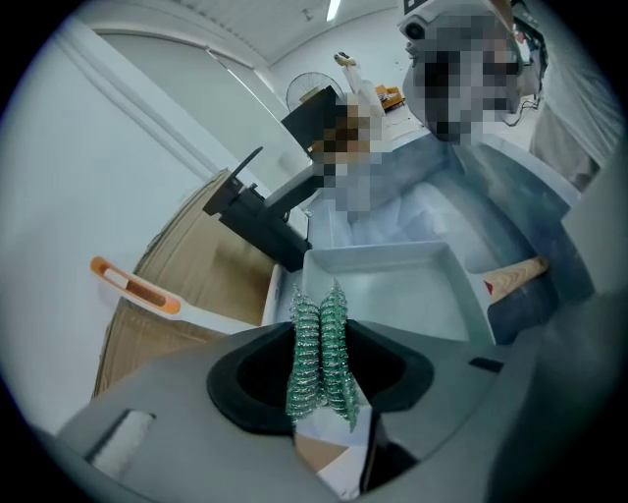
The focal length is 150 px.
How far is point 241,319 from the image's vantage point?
195 mm

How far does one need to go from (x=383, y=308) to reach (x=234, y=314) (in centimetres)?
20.1

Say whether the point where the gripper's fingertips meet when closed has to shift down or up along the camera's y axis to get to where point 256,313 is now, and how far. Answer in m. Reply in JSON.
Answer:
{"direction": "down", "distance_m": 0.048}

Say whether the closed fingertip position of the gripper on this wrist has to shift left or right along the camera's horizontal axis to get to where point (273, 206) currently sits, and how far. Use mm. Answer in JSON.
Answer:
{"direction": "left", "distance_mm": 57}

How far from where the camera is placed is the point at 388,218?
0.359 metres

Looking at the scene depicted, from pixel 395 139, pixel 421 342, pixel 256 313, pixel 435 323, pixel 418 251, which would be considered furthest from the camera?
pixel 395 139

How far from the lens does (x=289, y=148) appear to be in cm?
136.1

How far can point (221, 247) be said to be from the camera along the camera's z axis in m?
0.217

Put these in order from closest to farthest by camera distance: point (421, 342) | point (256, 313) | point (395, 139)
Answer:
1. point (421, 342)
2. point (256, 313)
3. point (395, 139)

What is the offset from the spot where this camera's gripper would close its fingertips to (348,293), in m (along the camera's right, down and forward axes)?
(0.033, -0.001, 0.068)

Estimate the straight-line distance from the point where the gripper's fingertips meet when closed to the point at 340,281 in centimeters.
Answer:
8.3

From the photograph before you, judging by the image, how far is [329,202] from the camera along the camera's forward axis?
325mm

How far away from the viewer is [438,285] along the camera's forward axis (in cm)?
16.1

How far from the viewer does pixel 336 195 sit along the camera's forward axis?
0.382 metres

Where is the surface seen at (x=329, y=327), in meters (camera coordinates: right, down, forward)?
(0.008, 0.049, 0.088)

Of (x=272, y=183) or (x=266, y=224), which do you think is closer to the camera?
(x=266, y=224)

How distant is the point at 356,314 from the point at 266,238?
15.1cm

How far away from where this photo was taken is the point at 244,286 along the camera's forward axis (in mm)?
227

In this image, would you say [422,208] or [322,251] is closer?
[322,251]

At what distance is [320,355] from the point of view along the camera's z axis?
0.082 metres

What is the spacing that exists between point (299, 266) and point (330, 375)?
18.1 centimetres

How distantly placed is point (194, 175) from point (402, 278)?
0.419 m

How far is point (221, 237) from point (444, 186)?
0.502 m

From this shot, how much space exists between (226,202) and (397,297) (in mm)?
234

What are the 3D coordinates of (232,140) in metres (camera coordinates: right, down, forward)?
(-0.466, -0.612, 0.651)

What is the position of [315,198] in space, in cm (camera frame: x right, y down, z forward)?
(-0.1, -13.1, 36.3)
